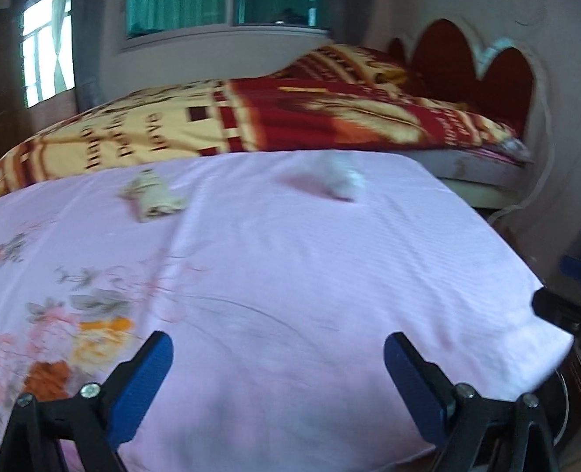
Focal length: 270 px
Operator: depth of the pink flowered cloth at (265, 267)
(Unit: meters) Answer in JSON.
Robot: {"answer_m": 0.261}
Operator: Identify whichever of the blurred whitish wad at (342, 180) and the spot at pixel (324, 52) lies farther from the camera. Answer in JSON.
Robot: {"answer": "spot at pixel (324, 52)"}
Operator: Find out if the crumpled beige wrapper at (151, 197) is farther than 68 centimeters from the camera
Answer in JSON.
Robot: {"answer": false}
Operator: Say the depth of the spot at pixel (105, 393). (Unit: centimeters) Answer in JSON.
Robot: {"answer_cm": 5.9}
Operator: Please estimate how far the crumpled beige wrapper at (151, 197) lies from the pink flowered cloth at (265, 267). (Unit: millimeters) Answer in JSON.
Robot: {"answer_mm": 189}
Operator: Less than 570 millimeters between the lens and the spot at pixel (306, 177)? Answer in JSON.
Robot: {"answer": true}
